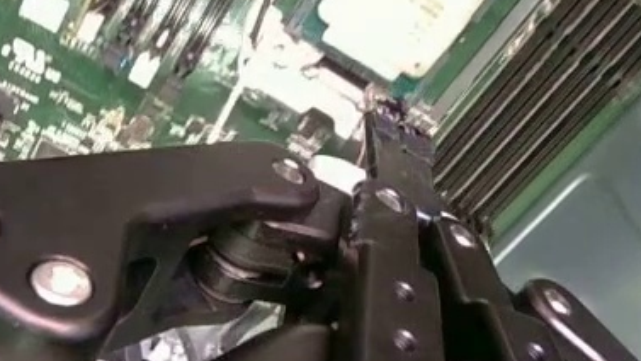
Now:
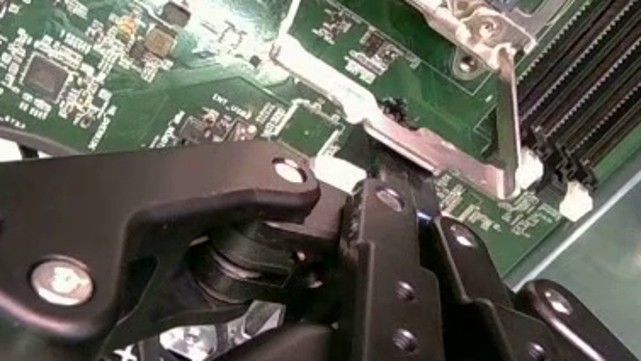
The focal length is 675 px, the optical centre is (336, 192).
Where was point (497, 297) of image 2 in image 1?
on the gripper
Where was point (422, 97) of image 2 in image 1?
hidden
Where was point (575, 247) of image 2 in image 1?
hidden
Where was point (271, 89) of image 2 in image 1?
hidden
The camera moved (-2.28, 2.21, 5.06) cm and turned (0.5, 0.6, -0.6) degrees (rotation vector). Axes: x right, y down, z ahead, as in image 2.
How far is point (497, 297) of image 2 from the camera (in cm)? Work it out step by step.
Match in image 1: it moves with the camera, so can't triangulate
Depth ≈ 11.3 cm
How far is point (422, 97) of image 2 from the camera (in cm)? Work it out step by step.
Match in image 1: hidden, so can't triangulate
Depth ≈ 20.2 cm
